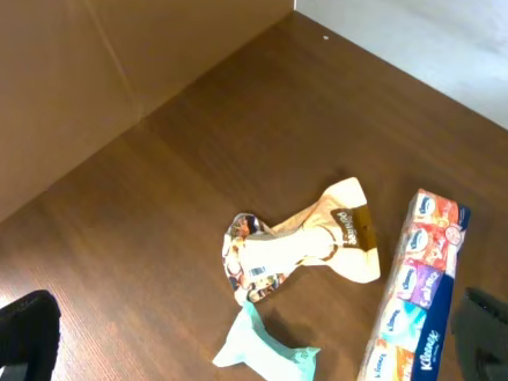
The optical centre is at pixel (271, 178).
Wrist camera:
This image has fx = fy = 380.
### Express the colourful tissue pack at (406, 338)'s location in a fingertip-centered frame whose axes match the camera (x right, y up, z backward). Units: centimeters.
(15.9, -15.2, -33.8)

